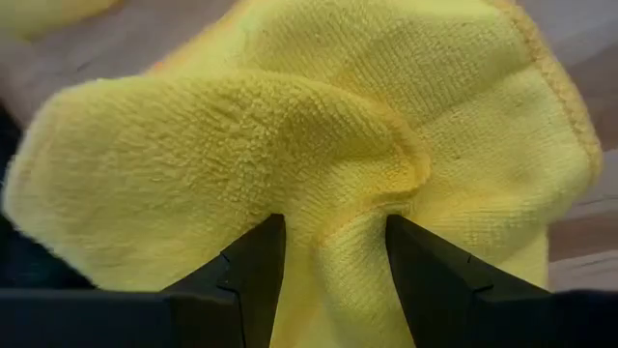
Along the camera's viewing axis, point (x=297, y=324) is eleven centimetres out.
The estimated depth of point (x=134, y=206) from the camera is nine centimetres.
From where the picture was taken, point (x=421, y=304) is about eight centimetres away.
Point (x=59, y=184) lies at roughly eight centimetres from the camera.
